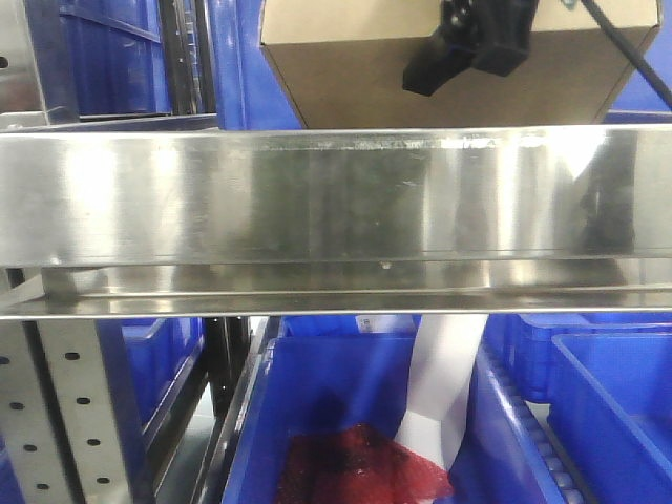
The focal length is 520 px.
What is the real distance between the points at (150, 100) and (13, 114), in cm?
71.1
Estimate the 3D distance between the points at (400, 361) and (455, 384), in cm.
9.9
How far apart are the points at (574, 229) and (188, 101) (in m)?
0.900
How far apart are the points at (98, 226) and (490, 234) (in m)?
0.205
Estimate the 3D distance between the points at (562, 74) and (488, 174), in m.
0.117
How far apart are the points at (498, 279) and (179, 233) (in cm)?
18.5
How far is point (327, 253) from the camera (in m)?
0.274
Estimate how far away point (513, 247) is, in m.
0.273
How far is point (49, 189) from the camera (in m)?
0.264
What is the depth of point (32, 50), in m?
0.362
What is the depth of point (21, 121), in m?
0.377
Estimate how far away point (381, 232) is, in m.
0.271
